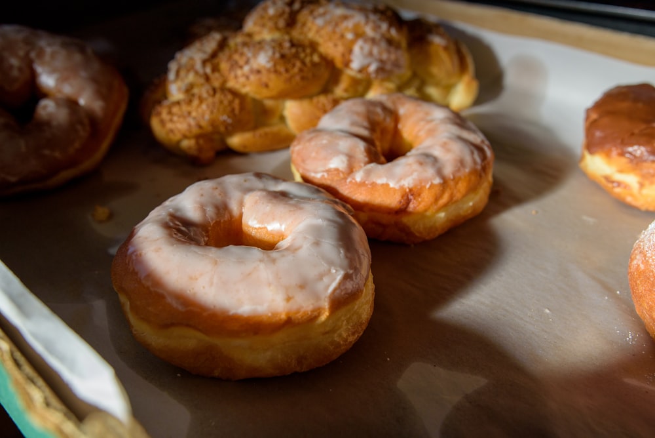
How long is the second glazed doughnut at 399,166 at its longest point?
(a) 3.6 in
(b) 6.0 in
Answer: a
